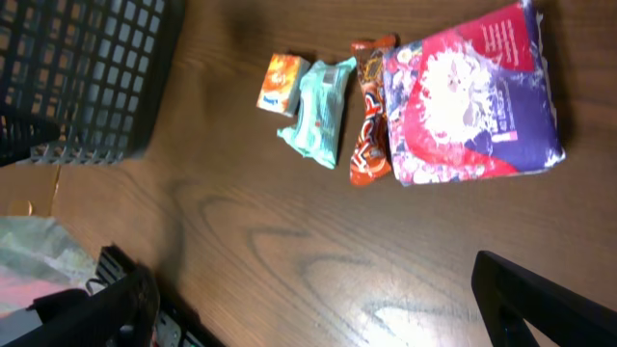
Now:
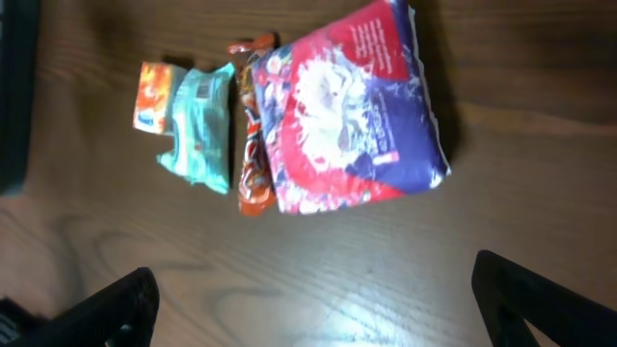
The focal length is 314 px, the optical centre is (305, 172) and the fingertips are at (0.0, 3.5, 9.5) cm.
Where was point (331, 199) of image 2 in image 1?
[445, 170]
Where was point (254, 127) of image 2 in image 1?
[373, 110]
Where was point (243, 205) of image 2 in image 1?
[354, 175]
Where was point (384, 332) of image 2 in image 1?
[472, 308]
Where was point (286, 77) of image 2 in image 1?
[415, 66]
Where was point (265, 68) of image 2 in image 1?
[396, 58]
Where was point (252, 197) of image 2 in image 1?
[365, 167]
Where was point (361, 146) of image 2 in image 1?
[481, 124]
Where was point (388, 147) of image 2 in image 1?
[508, 128]
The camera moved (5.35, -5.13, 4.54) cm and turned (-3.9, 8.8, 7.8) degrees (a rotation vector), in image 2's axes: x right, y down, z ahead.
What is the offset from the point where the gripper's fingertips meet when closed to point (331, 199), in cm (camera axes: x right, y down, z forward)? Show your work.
Same point in image 1: (445, 170)
Lens distortion: small
Without the rotation = (445, 170) rotated by (3.9, -8.8, -7.8) degrees = (388, 134)
Disparity in y = 134 - 199 = -65 px
Pixels from centre = 134 - 172 = -38 px
Depth = (focal length * move down - pixels from centre * move ahead) / disparity = (314 * (-5.13) - (-38) * 4.54) / (-65) = (-1610.82 - (-172.52)) / (-65) = -1438.3 / (-65) = 22.1 cm
Right of the camera = (x - centre x) * depth / focal length = (331 - 305) * 22.1 / 314 = 1.8 cm
Down from the camera = (y - centre y) * depth / focal length = (199 - 172) * 22.1 / 314 = 1.9 cm
From the fingertips = (right, down, depth) - fingertips = (1.8, 1.9, 22.1) - (0.0, 3.5, 9.5) = (1.8, -1.6, 12.6) cm
Between the fingers? no
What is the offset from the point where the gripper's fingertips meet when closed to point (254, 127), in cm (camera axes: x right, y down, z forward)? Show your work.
Same point in image 1: (373, 110)
Lens distortion: small
Without the rotation = (373, 110) rotated by (3.9, -8.8, -7.8) degrees = (314, 83)
Disparity in x = 314 - 254 = 60 px
Pixels from centre = 314 - 305 = 9 px
Depth = (focal length * move right - pixels from centre * move ahead) / disparity = (314 * 5.35 - 9 * 4.54) / 60 = (1679.9 - 40.86) / 60 = 1639.04 / 60 = 27.3 cm
Right of the camera = (x - centre x) * depth / focal length = (254 - 305) * 27.3 / 314 = -4.4 cm
Down from the camera = (y - centre y) * depth / focal length = (127 - 172) * 27.3 / 314 = -3.9 cm
From the fingertips = (right, down, depth) - fingertips = (-4.4, -3.9, 27.3) - (0.0, 3.5, 9.5) = (-4.4, -7.4, 17.8) cm
Between the fingers? no
